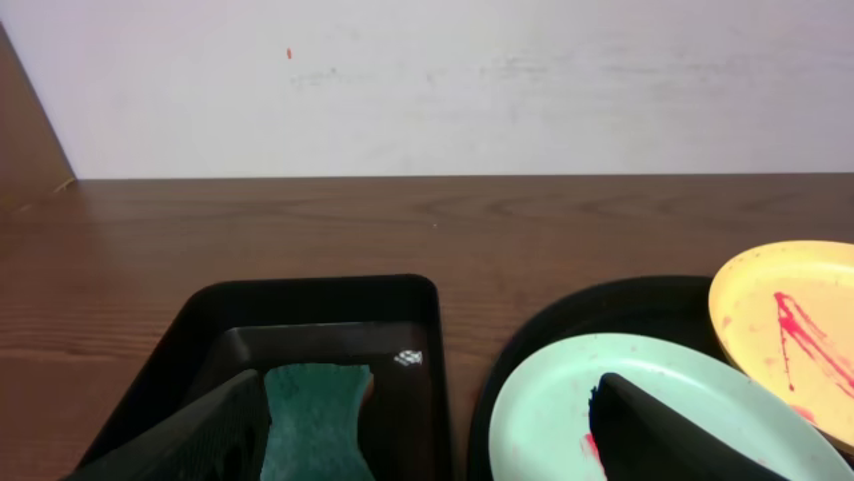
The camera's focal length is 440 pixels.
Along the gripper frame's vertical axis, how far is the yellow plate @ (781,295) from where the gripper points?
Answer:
Down: 4.3 inches.
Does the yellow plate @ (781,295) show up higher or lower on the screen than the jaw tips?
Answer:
Higher.
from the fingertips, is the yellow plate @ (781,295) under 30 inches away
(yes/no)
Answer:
Yes.
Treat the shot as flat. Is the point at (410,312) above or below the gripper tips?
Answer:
Above.
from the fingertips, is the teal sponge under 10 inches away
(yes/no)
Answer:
Yes.
